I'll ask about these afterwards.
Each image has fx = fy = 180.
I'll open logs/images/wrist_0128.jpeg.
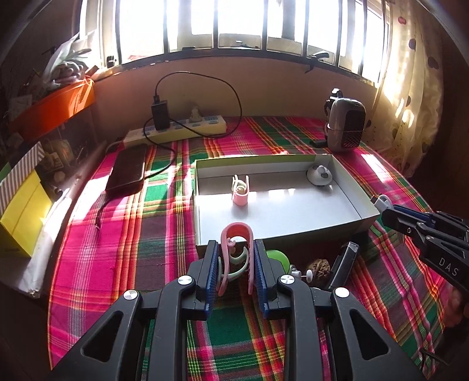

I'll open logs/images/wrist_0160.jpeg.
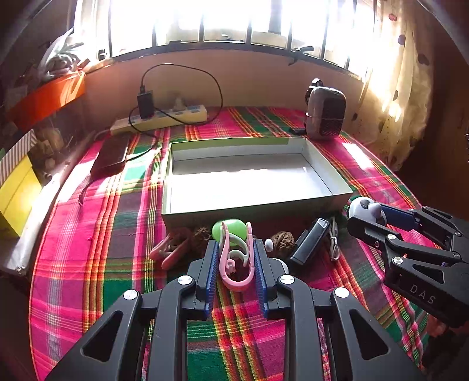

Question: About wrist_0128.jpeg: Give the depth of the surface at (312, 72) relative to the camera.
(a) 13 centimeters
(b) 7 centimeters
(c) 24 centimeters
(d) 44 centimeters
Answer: d

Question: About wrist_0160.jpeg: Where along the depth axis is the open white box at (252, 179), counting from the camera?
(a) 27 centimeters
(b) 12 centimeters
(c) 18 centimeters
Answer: a

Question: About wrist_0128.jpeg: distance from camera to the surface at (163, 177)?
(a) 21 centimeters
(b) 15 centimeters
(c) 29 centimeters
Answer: c

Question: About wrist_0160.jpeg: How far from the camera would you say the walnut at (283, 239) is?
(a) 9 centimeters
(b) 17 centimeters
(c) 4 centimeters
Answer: b

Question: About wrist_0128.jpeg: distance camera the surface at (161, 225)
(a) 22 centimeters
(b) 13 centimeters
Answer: a

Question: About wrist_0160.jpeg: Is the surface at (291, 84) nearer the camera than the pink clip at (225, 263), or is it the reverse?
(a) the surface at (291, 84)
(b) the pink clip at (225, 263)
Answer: b

